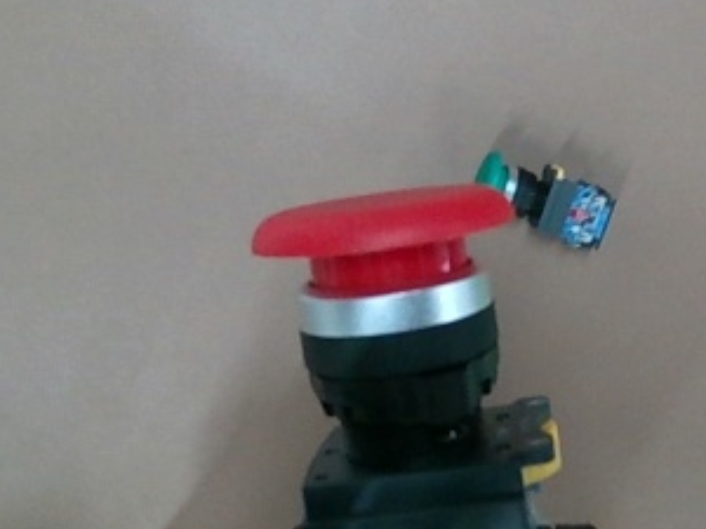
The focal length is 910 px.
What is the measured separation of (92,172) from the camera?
1.796 ft

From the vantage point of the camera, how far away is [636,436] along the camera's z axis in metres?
0.579

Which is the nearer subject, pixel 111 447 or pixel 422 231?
pixel 422 231

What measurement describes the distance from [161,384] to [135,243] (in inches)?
3.51

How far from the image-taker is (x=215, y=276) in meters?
0.561

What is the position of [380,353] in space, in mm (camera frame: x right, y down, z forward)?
(4, 12, 129)

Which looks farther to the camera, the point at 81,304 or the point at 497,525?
the point at 81,304

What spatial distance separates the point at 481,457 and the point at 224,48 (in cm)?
43.3

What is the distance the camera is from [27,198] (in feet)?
1.816

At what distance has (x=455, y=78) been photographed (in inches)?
20.61

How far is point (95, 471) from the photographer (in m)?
0.598

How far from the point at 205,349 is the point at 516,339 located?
189mm

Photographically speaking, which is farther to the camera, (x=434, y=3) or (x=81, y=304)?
(x=81, y=304)

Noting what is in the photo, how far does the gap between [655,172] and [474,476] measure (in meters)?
0.447

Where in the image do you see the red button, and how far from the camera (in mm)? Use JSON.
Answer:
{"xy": [384, 231], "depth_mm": 128}

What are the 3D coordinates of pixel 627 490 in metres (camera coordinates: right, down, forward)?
(0.182, 0.151, 0.589)

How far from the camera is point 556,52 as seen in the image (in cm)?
51.7

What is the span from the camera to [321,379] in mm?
135
